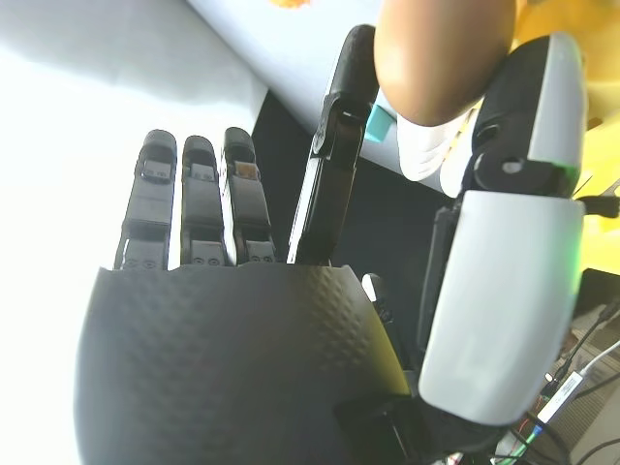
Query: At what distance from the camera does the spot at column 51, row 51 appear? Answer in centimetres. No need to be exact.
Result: 22
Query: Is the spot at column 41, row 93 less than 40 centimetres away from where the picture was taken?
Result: Yes
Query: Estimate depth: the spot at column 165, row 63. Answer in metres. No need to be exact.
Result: 0.31
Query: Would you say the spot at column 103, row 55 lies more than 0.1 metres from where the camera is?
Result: Yes
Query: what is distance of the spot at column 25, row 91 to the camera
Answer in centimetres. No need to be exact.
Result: 22
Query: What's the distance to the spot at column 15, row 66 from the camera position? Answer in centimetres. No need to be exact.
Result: 21
